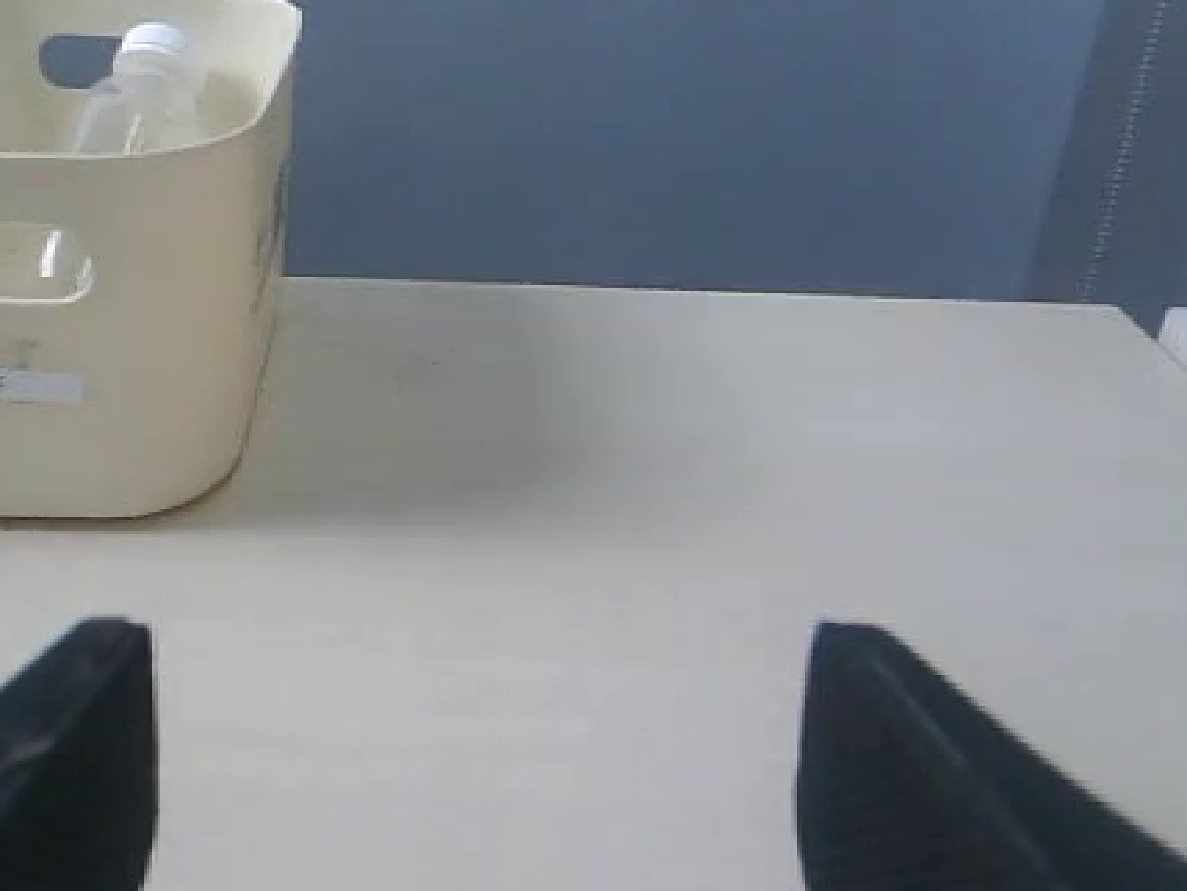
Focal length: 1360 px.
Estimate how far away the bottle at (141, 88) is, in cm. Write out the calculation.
Real size ≈ 4.7 cm
Endpoints: (92, 88), (200, 88)
Apparent size = 200 − 92 = 108 px
Depth = focal length × real size / apparent size = 1360 × 4.7 / 108 = 59.2 cm
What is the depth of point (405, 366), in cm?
60.5
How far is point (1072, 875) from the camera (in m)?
0.079
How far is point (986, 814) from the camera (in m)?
0.086
